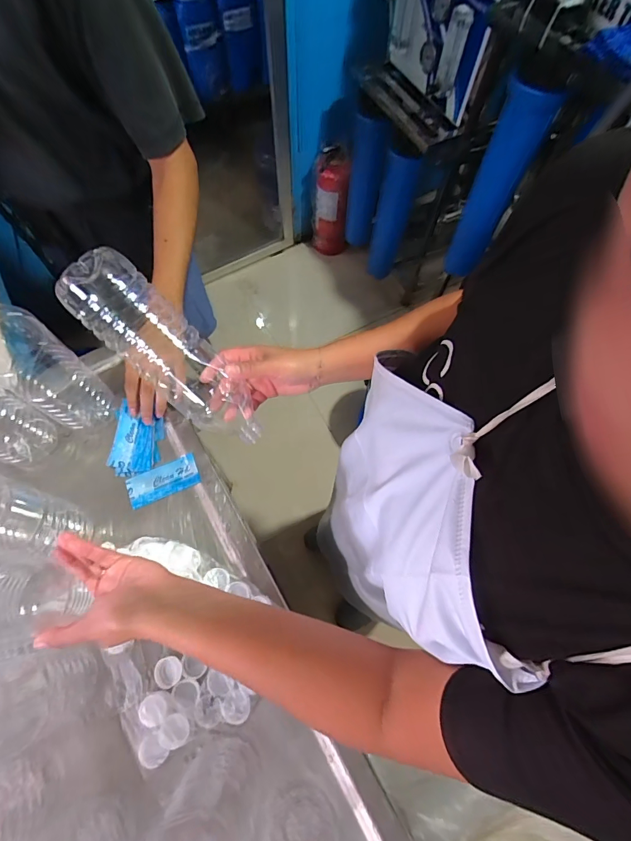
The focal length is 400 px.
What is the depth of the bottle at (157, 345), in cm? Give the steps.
Endpoints: (73, 263), (255, 441)
Physical span ≈ 28.7 cm
Span in pixels = √((255 - 73)² + (441 - 263)²) = 255 px
Distance from the camera = focal length × physical span / span in pixels = 400 × 28.7 / 255 = 45.0 cm
